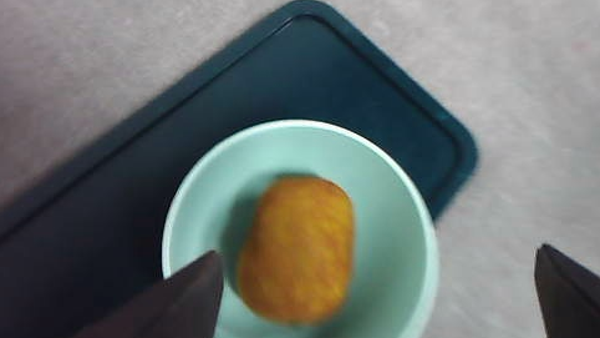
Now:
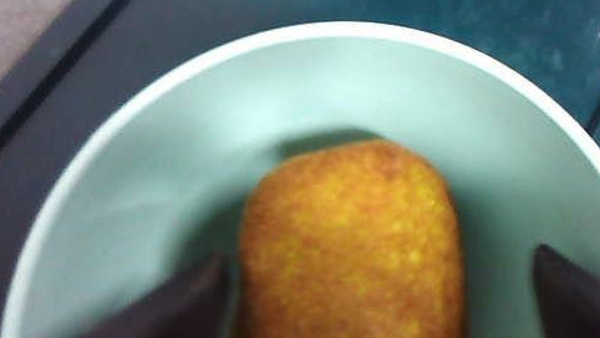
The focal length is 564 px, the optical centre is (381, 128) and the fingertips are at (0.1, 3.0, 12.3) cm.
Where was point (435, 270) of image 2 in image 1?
[343, 233]
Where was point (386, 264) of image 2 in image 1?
[322, 225]
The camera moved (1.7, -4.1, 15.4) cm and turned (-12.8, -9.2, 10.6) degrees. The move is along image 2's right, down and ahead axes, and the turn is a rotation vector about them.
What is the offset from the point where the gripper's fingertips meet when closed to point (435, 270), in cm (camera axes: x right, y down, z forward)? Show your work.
Match in image 1: (343, 233)
Lens distortion: small
Corrected for the turn = (343, 233) rotated by (12.8, 9.2, -10.6) degrees = (442, 103)
Disparity in y = 103 − 270 = -167 px
Pixels from centre = 103 − 128 = -25 px
Depth = (focal length × move down − pixels from centre × move ahead) ÷ disparity = (564 × (-4.1) − (-25) × 15.4) ÷ (-167) = (-2312.4 − (-385)) ÷ (-167) = -1927.4 ÷ (-167) = 11.5 cm
Right of the camera = (x − centre x) × depth ÷ focal length = (435 − 381) × 11.5 ÷ 564 = 1.1 cm
Down from the camera = (y − centre y) × depth ÷ focal length = (270 − 128) × 11.5 ÷ 564 = 2.9 cm
Offset = (right, down, depth) − fingertips = (1.1, 2.9, 11.5) − (0.1, 3.0, 12.3) = (1.0, -0.1, -0.8) cm
Between the fingers? yes
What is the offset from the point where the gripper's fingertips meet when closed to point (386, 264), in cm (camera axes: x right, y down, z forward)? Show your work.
Match in image 1: (322, 225)
Lens distortion: small
Corrected for the turn = (322, 225) rotated by (12.8, 9.2, -10.6) degrees = (420, 99)
Disparity in y = 99 − 264 = -165 px
Pixels from centre = 99 − 128 = -29 px
Depth = (focal length × move down − pixels from centre × move ahead) ÷ disparity = (564 × (-4.1) − (-29) × 15.4) ÷ (-165) = (-2312.4 − (-446.6)) ÷ (-165) = -1865.8 ÷ (-165) = 11.3 cm
Right of the camera = (x − centre x) × depth ÷ focal length = (386 − 381) × 11.3 ÷ 564 = 0.1 cm
Down from the camera = (y − centre y) × depth ÷ focal length = (264 − 128) × 11.3 ÷ 564 = 2.7 cm
Offset = (right, down, depth) − fingertips = (0.1, 2.7, 11.3) − (0.1, 3.0, 12.3) = (0.0, -0.3, -1.0) cm
Between the fingers? yes
